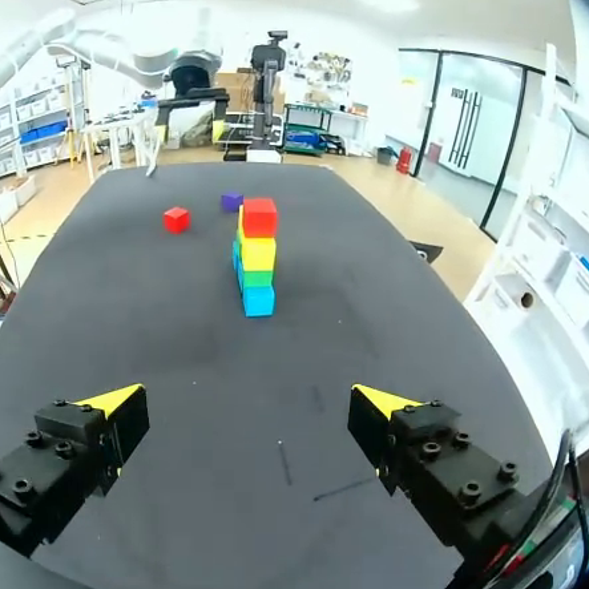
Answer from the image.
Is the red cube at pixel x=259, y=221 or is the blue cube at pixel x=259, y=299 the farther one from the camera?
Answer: That's the blue cube.
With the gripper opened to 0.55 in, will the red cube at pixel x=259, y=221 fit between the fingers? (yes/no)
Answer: No
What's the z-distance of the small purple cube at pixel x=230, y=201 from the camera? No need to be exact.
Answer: Estimated at 50 cm.
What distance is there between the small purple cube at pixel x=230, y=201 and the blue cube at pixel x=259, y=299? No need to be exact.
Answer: I get 27 cm.
